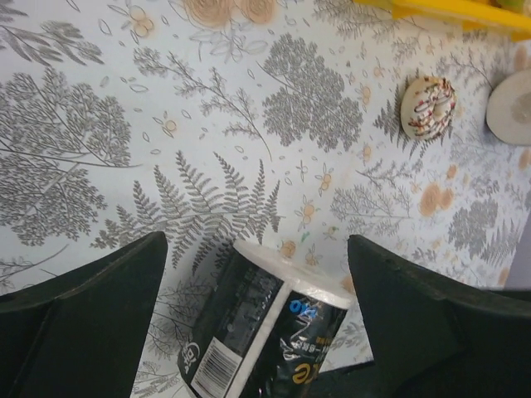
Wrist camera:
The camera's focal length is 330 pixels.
The straight-line distance between the gripper tips and the white donut is 11.1 in.
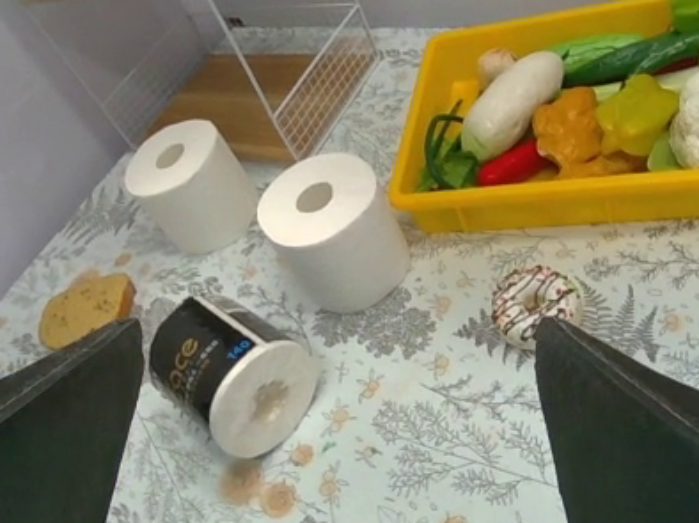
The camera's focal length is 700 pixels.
The straight-line distance between the gripper tips and the white roll at <329, 220> is 16.9 in.
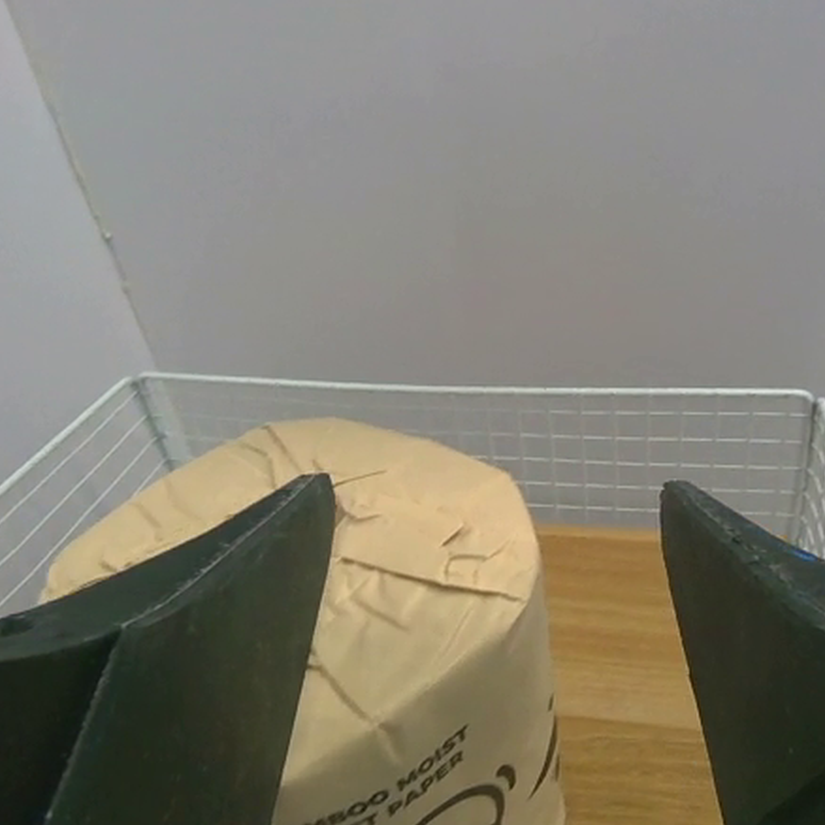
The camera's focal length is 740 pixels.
The straight-line distance between the gripper tips and the tan-wrapped paper towel roll is 1.8 in.
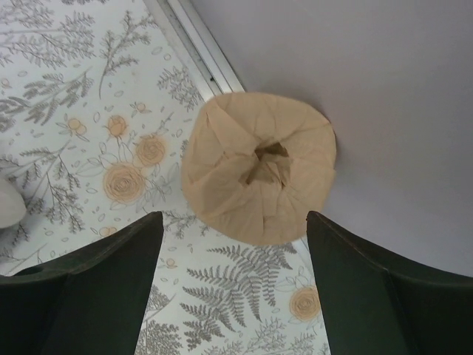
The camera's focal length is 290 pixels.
The straight-line distance between the gripper tips and the tan-wrapped paper towel roll is 2.3 in.
